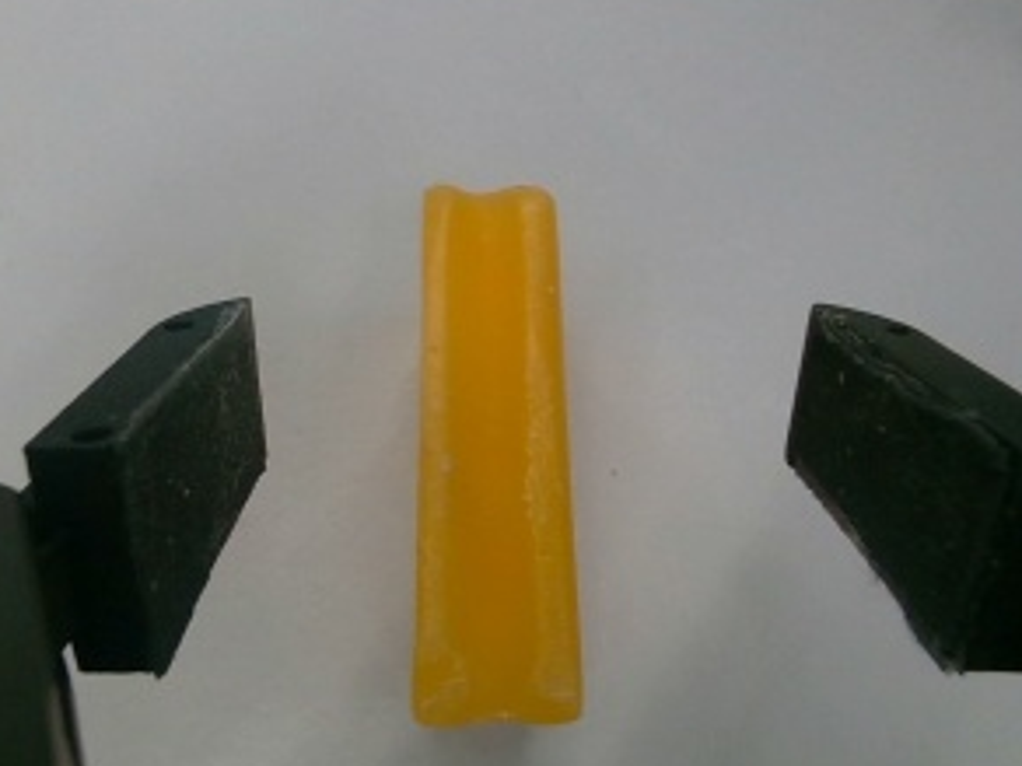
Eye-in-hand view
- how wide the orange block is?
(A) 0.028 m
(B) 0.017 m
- A
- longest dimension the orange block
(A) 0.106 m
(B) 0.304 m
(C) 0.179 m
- A
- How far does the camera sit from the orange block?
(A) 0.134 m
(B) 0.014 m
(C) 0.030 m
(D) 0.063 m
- A
